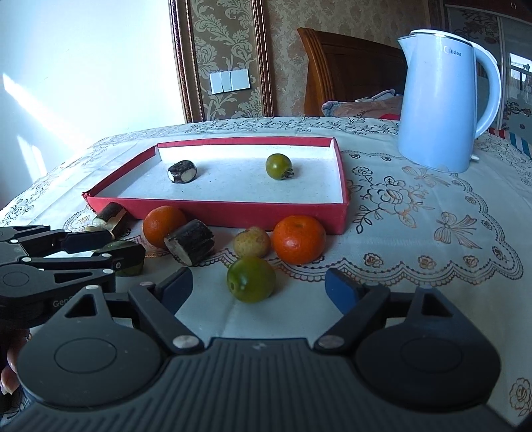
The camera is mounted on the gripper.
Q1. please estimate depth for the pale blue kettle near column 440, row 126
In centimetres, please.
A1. 29.8

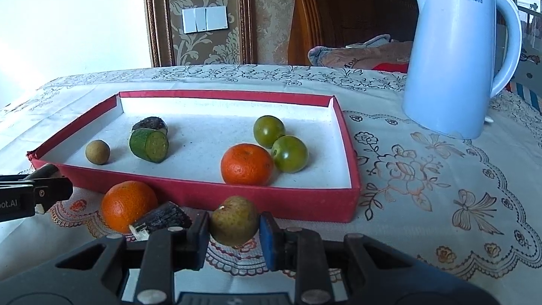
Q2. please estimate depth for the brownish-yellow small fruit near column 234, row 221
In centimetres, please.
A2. 13.0

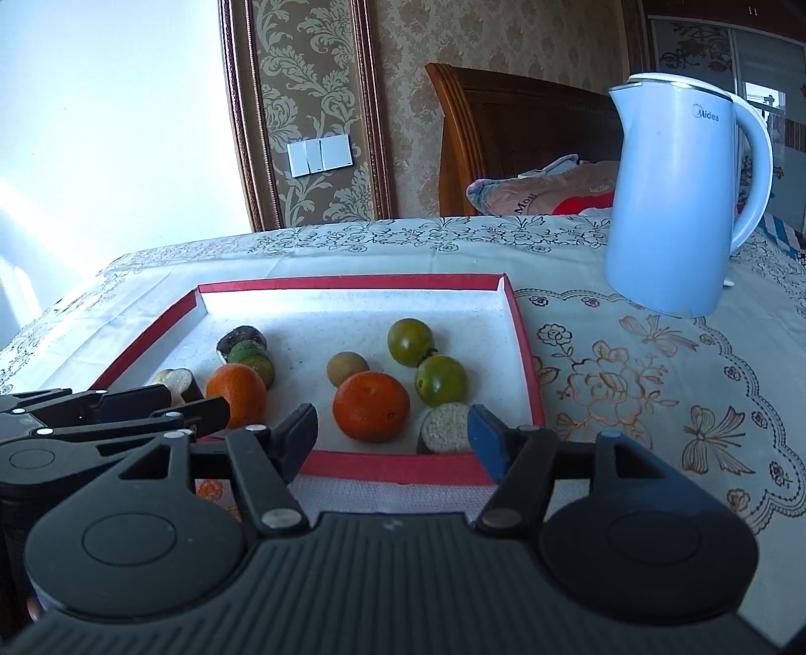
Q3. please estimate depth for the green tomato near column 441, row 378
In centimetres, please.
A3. 22.1

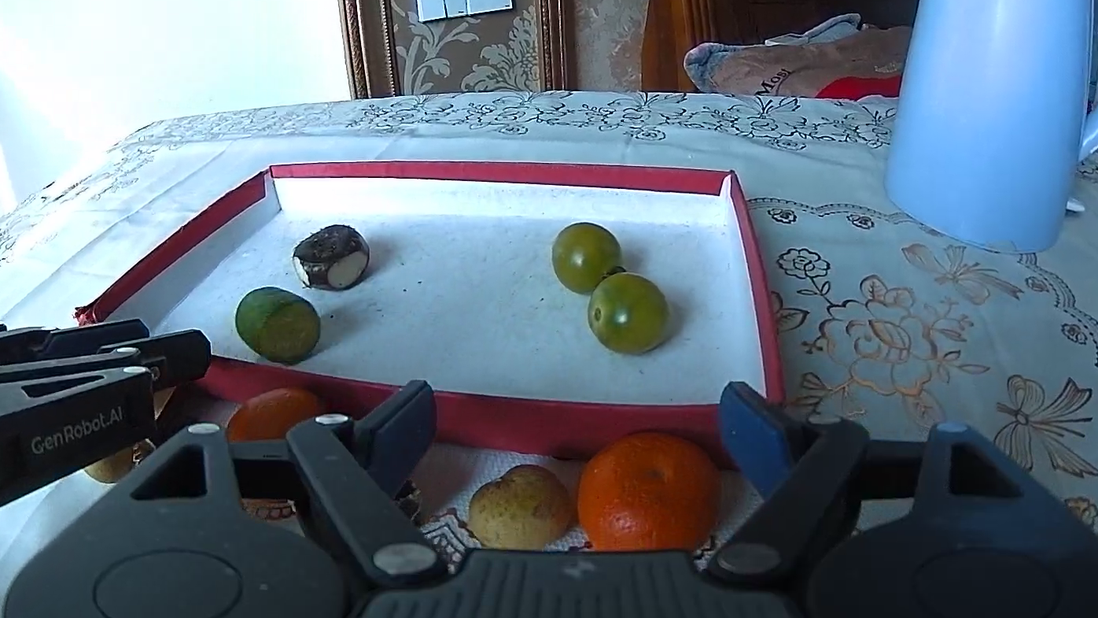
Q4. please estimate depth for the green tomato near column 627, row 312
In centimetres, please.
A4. 23.4

